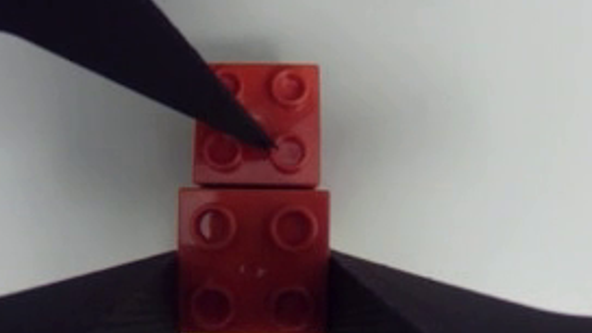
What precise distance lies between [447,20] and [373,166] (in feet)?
0.187

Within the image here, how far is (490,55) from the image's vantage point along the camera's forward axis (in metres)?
0.156

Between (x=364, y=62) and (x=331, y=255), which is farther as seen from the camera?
(x=364, y=62)

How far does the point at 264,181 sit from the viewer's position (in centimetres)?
11.9

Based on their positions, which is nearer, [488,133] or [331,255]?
[331,255]

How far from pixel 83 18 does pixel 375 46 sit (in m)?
0.111

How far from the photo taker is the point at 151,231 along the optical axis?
0.510 feet

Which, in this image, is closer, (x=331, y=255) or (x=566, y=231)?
(x=331, y=255)

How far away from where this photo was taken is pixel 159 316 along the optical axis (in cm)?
8.6

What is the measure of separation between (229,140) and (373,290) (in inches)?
2.31

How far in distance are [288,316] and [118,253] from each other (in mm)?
77

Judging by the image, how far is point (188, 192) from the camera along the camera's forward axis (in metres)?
0.105

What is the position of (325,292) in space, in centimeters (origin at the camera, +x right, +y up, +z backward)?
(0.6, -2.7, -10.4)

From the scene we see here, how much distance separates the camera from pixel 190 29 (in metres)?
0.165

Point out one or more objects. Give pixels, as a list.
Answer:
- end red brick (262, 120)

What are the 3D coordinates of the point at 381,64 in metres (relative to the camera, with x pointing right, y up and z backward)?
(0.028, 0.033, -0.158)

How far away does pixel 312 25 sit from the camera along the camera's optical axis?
0.162m

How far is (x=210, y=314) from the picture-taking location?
104mm
